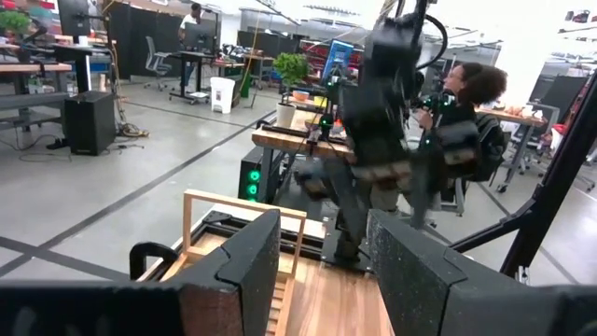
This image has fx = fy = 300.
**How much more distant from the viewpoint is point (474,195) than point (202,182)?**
64 cm

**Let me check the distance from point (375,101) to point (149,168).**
327 cm

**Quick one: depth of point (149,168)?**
312 cm

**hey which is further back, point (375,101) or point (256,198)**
point (256,198)

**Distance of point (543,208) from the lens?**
60 cm

